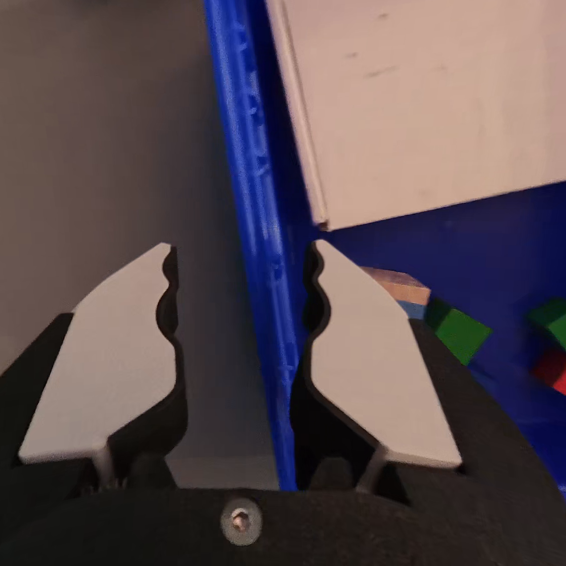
Q: Which one is farther, camera-wise: the wood-coloured block at x=403, y=289 or the white mailer box at x=466, y=83?
A: the wood-coloured block
Q: Tell me if the green cube at x=459, y=332 is beyond 30 centimetres from the camera.
A: no
Q: Estimate how far from the lens pixel x=291, y=262 is. I need it in centimeters. No need to be exact.
A: 22 centimetres
Q: What is the true 3D distance from the green cube at x=459, y=332 to the wood-coloured block at x=403, y=289? I need it in centimeters. No need to be exact.
A: 5 centimetres
Q: Report the depth value at pixel x=70, y=50. I need it in centimeters. No need to be exact.
A: 20 centimetres
Q: From the camera, how far is pixel x=311, y=3? I need it in centimeters. No need to be exact.
A: 15 centimetres
Q: the camera and pixel x=14, y=140 less than 40 centimetres apart?
A: yes
